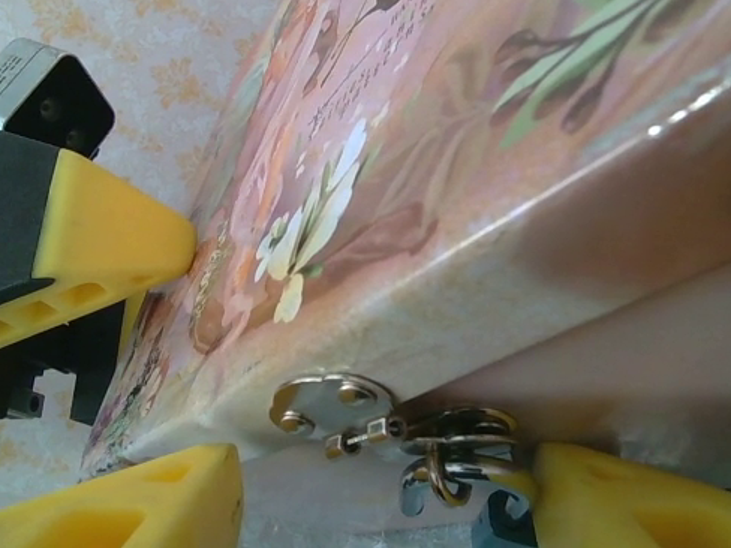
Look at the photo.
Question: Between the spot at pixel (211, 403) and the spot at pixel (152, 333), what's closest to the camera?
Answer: spot at pixel (211, 403)

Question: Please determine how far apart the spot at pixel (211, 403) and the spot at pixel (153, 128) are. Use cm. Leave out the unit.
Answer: 60.1

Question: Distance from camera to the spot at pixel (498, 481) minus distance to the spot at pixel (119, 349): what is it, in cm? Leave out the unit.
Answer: -14.6

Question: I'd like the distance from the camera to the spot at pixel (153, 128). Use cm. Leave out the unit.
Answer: 62.7

